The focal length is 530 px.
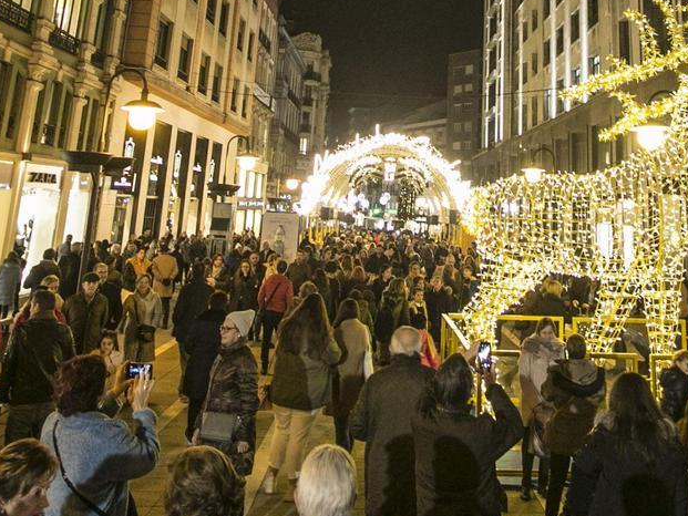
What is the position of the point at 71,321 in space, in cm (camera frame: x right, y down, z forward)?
(-356, 87, 819)

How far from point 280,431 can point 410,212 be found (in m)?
64.3

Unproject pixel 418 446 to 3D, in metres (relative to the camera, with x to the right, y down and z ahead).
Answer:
(0.49, 1.19, 3.31)

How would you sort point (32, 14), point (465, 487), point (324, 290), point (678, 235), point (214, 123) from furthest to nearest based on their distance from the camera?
point (214, 123) > point (32, 14) > point (324, 290) > point (678, 235) > point (465, 487)

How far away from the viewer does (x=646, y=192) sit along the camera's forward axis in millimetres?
7524

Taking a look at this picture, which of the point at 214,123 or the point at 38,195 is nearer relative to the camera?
the point at 38,195

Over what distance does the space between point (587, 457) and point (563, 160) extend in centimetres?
2725

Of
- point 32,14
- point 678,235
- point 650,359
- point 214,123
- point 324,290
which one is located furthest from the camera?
point 214,123

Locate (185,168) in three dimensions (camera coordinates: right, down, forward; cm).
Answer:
(-779, -466, 2994)

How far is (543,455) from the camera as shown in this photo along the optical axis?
16.3 ft

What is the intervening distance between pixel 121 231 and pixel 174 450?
1988 centimetres

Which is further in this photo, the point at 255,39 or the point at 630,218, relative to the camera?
the point at 255,39

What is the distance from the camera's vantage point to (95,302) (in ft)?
27.2

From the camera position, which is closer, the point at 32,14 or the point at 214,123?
the point at 32,14

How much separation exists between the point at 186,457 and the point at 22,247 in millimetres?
20017

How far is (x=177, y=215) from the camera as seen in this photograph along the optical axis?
2997cm

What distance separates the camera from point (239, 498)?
2452 mm

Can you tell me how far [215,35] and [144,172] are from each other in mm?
10439

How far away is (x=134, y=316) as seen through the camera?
28.6ft

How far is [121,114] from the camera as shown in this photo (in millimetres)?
24334

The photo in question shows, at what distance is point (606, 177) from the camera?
796 cm

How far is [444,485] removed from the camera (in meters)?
3.13

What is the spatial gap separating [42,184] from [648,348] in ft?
66.7
